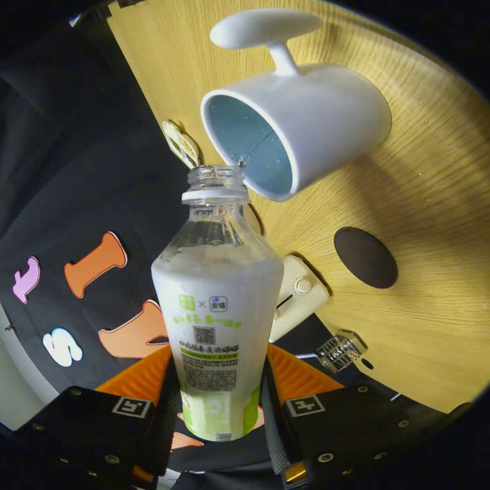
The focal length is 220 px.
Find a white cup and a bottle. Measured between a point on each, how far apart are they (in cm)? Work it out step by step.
White cup: at (294, 120), depth ≈ 7.3 cm
Bottle: at (218, 266), depth ≈ 8.2 cm
Difference in the image plane ≈ 7.6 cm
Depth difference = 8.2 − 7.3 = 0.9 cm
Distance = √(difference in the image plane² + depth difference²) = √(7.6² + 0.9²) = 7.7 cm
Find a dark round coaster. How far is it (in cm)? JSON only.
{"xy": [364, 254], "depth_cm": 23.7}
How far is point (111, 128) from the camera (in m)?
0.789
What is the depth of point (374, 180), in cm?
15.3
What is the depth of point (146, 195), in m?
0.731
